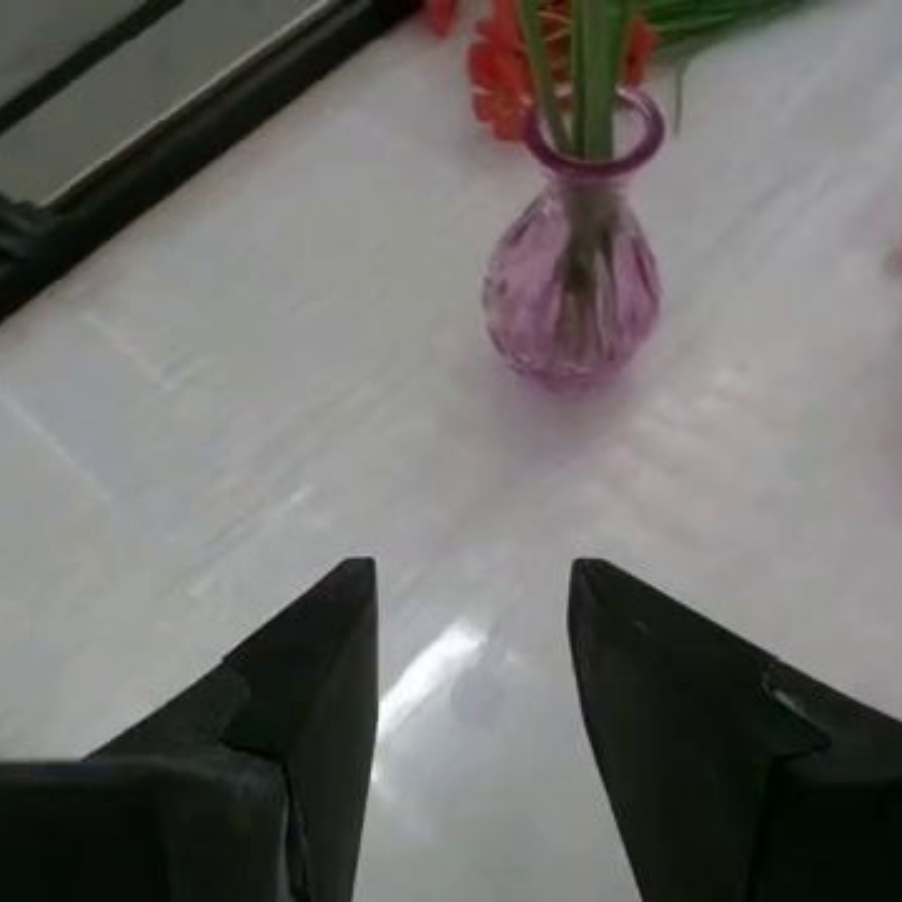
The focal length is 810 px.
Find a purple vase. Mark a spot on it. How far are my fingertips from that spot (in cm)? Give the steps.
Where the fingertips would meet: pixel (474, 600), depth ≈ 11.0 cm
Purple vase: pixel (572, 276), depth ≈ 25.6 cm
Ahead = object depth - fingertip depth = 25.6 - 11.0 = 14.6 cm
Right of the fingertips ≈ 4.5 cm
Down from the fingertips ≈ -7.7 cm
Total distance = sqrt(ahead^2 + right^2 + down^2) = sqrt(14.6^2 + 4.5^2 + (-7.7)^2) = 17.1 cm
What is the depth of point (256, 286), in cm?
34.1
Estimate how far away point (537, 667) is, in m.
0.262
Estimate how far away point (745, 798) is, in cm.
6.2
